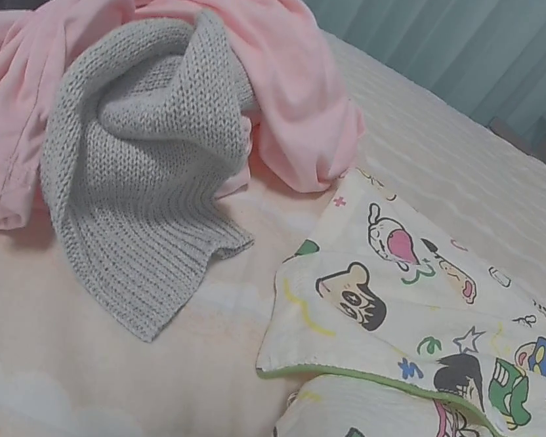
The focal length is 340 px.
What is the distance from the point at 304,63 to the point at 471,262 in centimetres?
19.9

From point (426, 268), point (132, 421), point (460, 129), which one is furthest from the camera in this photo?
point (460, 129)

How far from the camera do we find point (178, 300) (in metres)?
0.143

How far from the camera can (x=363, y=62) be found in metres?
0.848

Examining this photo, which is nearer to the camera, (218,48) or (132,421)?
(132,421)

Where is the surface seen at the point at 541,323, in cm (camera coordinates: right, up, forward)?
(23.7, -8.0, 23.5)

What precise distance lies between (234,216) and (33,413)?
138 mm

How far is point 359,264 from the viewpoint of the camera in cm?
18.7

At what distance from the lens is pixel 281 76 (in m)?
0.194

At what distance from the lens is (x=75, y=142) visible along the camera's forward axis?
0.122 m

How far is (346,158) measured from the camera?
0.254 metres

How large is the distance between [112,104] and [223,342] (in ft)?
0.359

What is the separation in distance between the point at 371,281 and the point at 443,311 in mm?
47

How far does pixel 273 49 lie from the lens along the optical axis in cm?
19.3

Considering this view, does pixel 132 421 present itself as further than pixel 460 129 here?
No

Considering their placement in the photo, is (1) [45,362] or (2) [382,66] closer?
(1) [45,362]

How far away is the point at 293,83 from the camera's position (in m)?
0.200

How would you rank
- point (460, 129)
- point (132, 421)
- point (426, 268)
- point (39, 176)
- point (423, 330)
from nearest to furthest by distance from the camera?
point (132, 421) → point (39, 176) → point (423, 330) → point (426, 268) → point (460, 129)

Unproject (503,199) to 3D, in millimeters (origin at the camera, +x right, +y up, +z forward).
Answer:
(386, 51, 512)

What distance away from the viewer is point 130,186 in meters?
0.143

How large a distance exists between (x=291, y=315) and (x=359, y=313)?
38 mm

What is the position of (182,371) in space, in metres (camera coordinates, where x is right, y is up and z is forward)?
(-0.037, -0.058, 0.122)

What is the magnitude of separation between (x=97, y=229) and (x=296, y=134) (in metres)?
0.124
